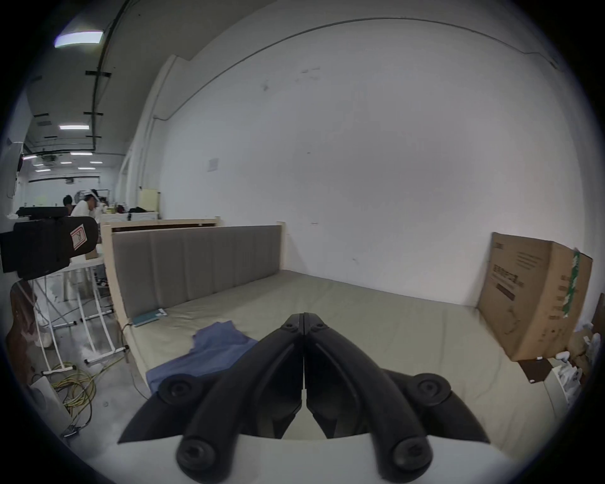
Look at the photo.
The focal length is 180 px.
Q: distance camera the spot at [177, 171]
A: 238.5 centimeters
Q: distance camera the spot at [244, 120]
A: 156.3 centimeters
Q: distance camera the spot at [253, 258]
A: 112.4 centimeters
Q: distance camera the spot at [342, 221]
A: 119.9 centimeters
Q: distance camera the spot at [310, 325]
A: 9.1 centimeters
